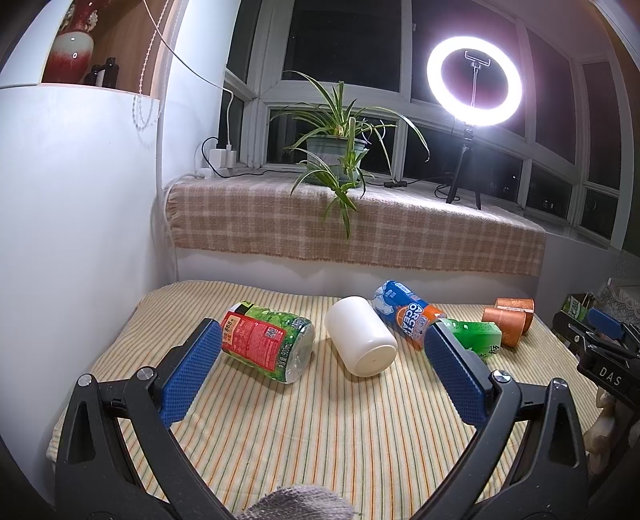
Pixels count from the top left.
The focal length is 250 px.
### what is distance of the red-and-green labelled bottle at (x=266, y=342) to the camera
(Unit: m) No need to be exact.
That's 0.25m.

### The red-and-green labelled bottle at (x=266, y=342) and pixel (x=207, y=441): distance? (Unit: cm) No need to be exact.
It's about 13cm.

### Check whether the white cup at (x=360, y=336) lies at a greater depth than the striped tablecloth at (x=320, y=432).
Yes

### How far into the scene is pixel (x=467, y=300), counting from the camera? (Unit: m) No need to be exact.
It's roughly 0.52m from the lens.

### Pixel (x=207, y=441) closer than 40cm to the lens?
Yes

